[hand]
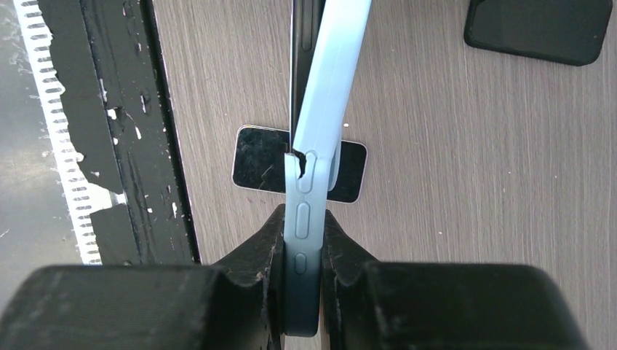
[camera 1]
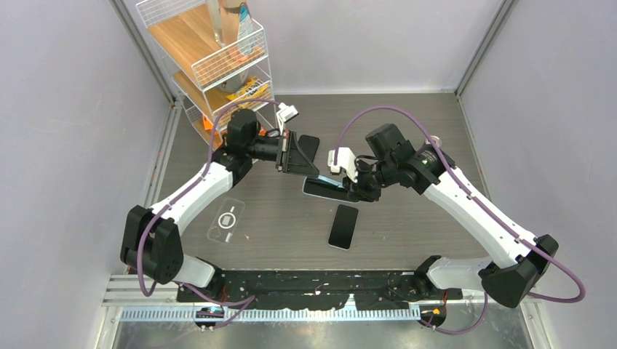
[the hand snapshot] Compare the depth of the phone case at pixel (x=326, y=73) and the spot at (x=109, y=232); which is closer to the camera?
the phone case at pixel (x=326, y=73)

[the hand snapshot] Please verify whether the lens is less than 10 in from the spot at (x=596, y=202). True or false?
false

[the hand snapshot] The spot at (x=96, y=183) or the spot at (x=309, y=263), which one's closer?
the spot at (x=309, y=263)

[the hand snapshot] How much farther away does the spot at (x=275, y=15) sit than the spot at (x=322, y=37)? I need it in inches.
10.2 in

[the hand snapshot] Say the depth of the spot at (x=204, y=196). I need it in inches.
14.3 in

